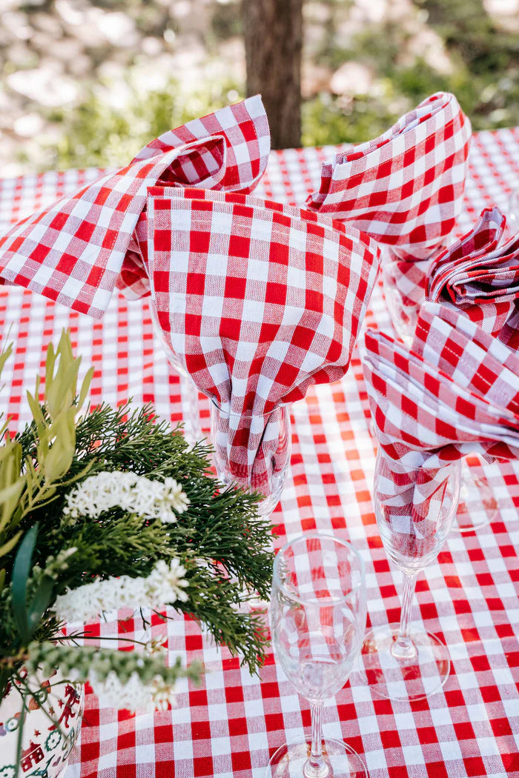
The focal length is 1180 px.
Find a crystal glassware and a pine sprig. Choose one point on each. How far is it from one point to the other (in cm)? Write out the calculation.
Crystal glassware: at (405, 327), depth: about 94.8 cm
Pine sprig: at (152, 542), depth: about 67.4 cm
Gap in the image plane: about 22.5 cm
Depth gap = 94.8 - 67.4 = 27.4 cm
Distance = sqrt(gap in the image plane^2 + depth gap^2) = sqrt(22.5^2 + 27.4^2) = 35.5 cm
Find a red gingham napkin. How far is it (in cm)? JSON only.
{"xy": [255, 307], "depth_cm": 73.8}
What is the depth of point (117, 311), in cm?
109.7
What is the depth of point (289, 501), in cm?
92.0
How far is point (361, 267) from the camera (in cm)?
77.1
